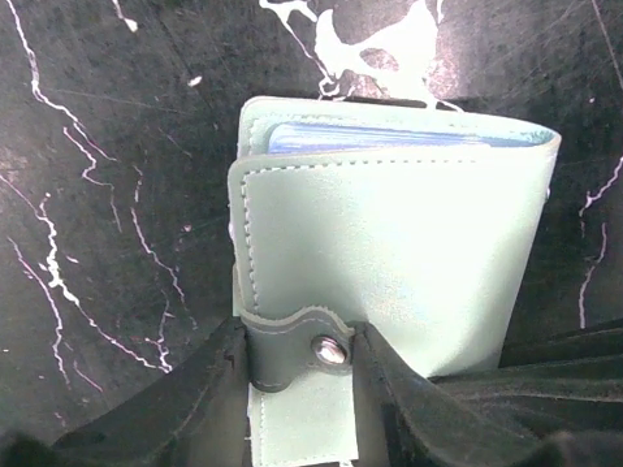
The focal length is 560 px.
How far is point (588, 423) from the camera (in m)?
0.126
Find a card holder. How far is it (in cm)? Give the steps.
Position in the image: (392, 250)
Edges: (233, 281), (516, 299)
Size in the image = √((516 - 233)² + (299 - 281)²) = 284 px
Physical size ≈ 7.7 cm
Distance = focal length × physical size / size in the image = 560 × 7.7 / 284 = 15.2 cm
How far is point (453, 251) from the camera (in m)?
0.142
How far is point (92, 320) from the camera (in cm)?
16.4
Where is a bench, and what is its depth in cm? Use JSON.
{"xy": [1, 146], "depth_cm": 13.5}
